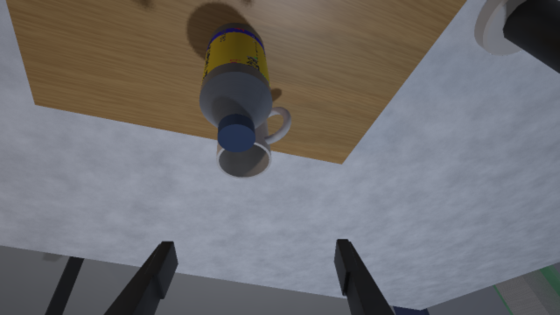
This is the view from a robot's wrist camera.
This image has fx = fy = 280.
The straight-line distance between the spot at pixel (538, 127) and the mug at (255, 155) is 50 centimeters.
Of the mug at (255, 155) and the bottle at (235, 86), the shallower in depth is the bottle.
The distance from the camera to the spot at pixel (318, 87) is 37 centimeters.
